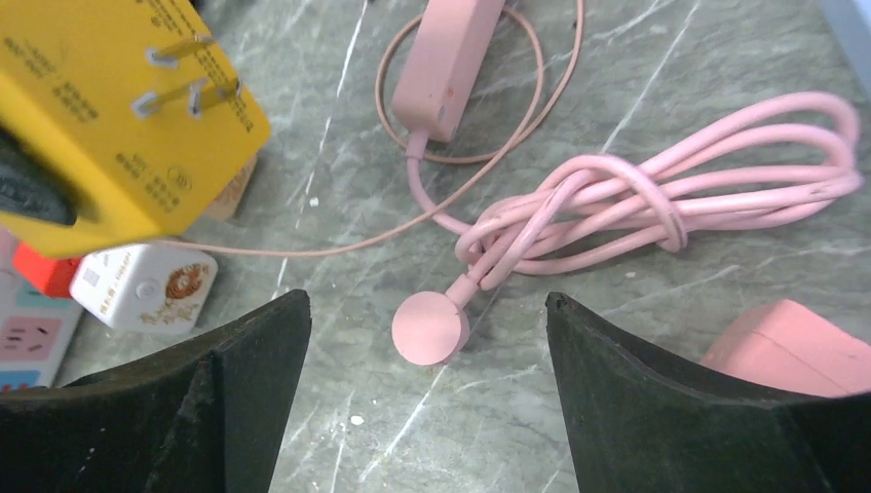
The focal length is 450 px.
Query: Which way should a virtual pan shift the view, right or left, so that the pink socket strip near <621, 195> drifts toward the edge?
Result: Left.
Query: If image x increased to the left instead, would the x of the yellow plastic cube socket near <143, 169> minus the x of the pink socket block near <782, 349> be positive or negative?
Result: Positive.
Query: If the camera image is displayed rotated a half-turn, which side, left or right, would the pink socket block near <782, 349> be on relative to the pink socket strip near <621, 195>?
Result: Left.
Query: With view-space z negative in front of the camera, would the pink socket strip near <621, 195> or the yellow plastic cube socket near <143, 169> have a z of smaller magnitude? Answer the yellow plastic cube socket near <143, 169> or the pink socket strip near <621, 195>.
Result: The yellow plastic cube socket.
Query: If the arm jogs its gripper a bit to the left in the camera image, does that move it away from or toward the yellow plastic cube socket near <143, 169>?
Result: Toward.
